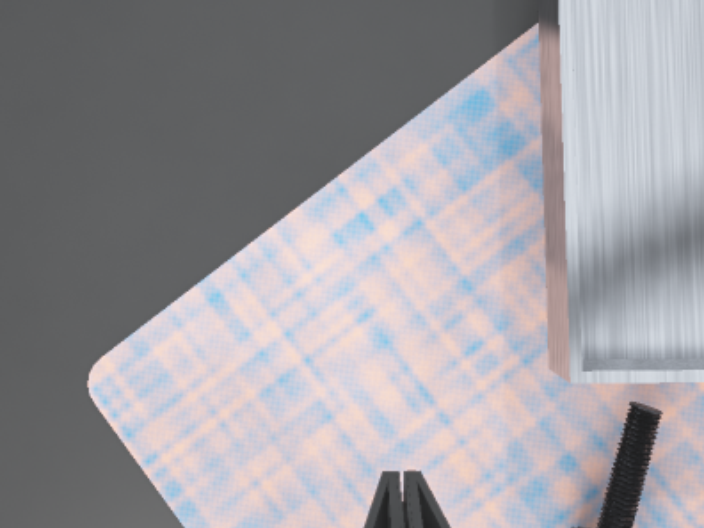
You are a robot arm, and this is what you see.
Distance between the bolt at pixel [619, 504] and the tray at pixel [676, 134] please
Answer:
approximately 119 mm
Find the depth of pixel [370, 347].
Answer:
approximately 198 mm
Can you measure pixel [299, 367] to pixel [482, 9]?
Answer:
approximately 137 mm
